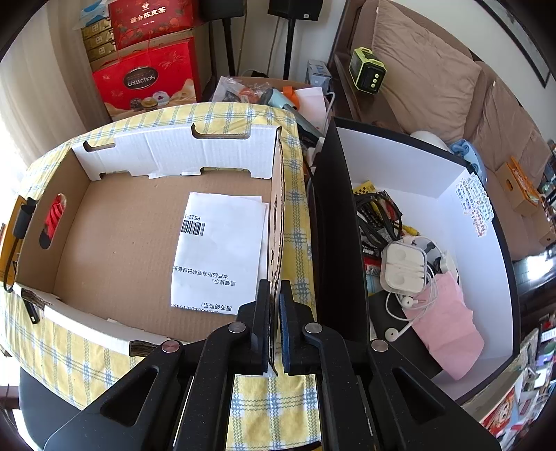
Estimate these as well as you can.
how far between point column 185, row 132 and the open cardboard box near column 122, row 243
(in centimeters) 12 cm
